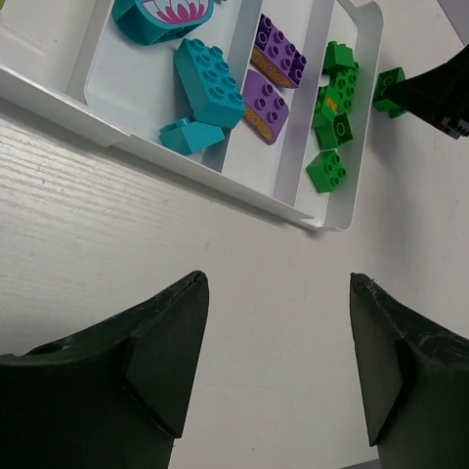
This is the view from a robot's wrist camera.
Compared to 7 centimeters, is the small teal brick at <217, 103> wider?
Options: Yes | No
No
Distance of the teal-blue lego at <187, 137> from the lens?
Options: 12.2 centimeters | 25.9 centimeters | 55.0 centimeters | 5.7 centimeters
25.9 centimeters
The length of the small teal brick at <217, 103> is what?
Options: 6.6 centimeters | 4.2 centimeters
6.6 centimeters
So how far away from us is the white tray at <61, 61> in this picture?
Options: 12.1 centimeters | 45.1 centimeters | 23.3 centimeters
23.3 centimeters
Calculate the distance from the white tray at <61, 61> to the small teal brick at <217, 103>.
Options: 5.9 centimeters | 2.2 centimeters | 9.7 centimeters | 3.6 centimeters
9.7 centimeters
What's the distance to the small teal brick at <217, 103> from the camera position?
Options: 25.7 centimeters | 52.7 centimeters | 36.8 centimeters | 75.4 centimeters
25.7 centimeters
